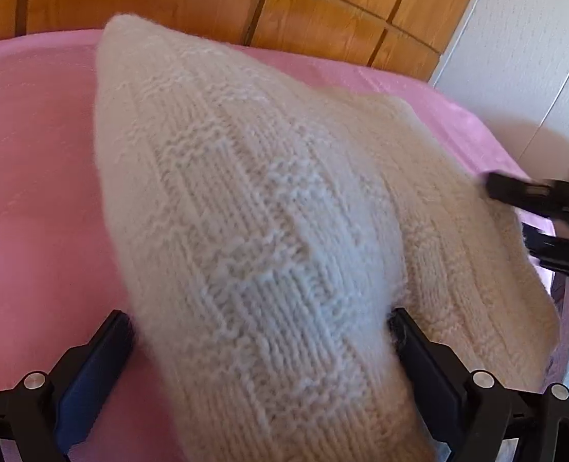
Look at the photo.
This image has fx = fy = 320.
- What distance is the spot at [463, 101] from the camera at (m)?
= 0.887
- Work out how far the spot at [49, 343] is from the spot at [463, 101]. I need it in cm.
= 116.1
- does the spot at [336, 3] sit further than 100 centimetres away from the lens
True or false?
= false
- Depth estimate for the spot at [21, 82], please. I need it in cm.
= 17.2
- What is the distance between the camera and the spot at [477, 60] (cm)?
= 79.6
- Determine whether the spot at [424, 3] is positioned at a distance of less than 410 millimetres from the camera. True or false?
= false
